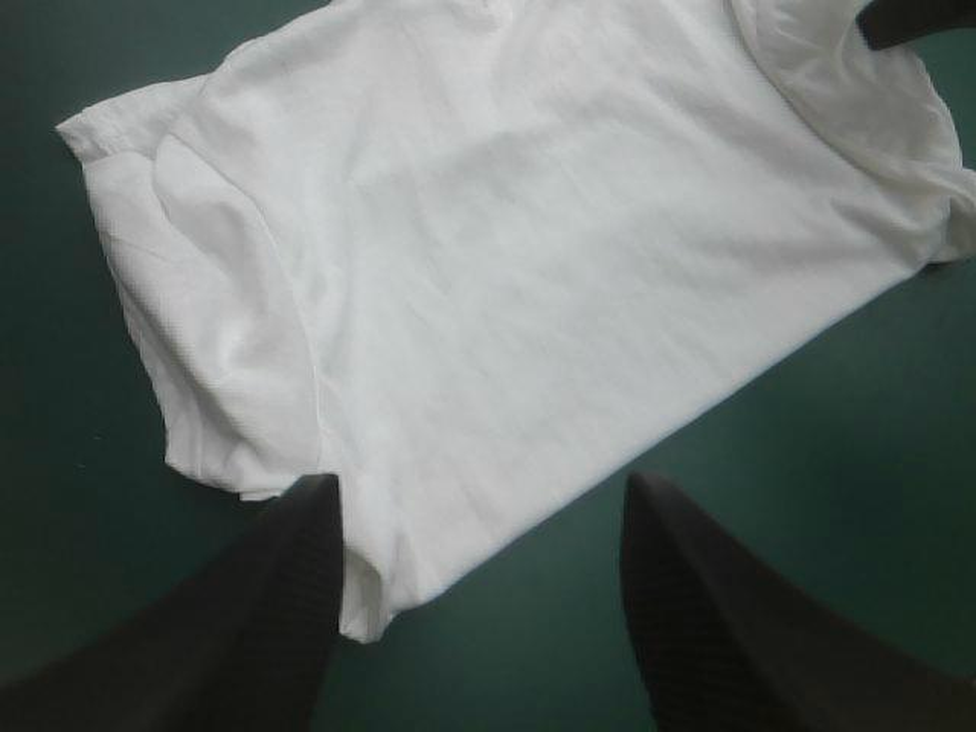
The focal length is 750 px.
How far must the jaws travel forward to reach the level of the creased T-shirt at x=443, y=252?
1) 10.7 inches 2) 6.2 inches 3) 3.6 inches 4) 2.1 inches

1) 10.7 inches

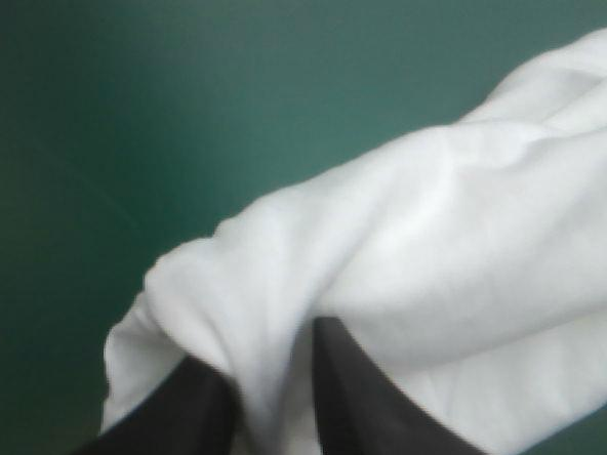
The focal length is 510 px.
How far must the jaws travel forward to reach the level of the cloth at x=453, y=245?
1) 1.4 inches 2) 8.0 inches 3) 4.5 inches 4) 2.5 inches

1) 1.4 inches

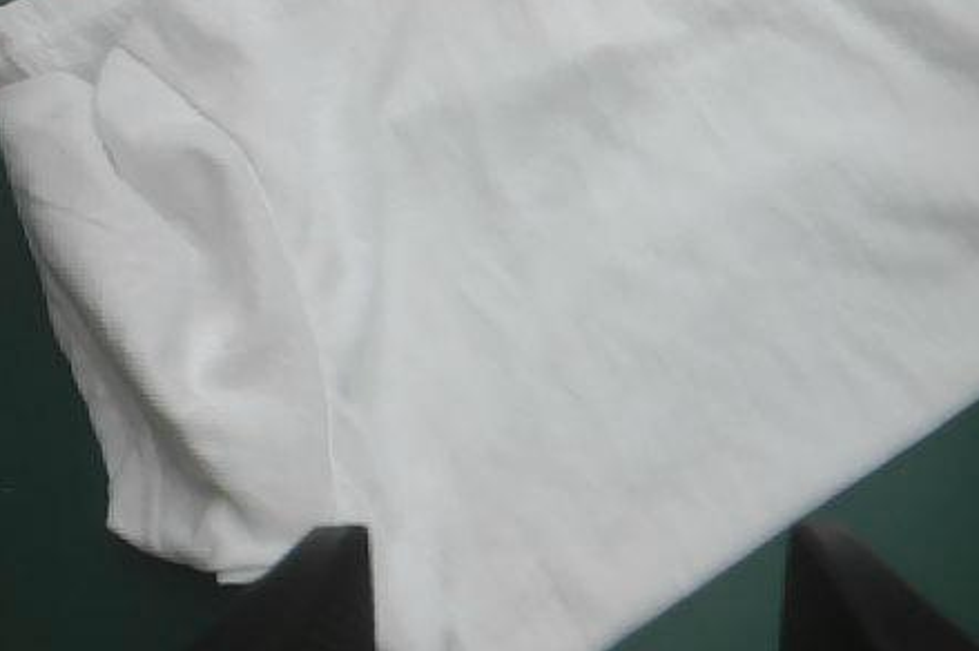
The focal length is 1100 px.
How far must the jaws travel forward to reach the level of the creased T-shirt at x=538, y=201?
1) 22.9 inches 2) 10.9 inches

2) 10.9 inches

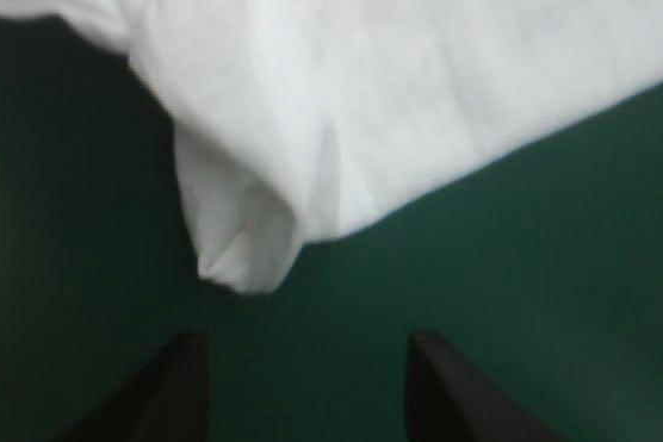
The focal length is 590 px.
How far must the jaws travel forward to reach the level of the creased T-shirt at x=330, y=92?
1) 0.9 inches 2) 1.7 inches 3) 0.5 inches 4) 3.0 inches

2) 1.7 inches

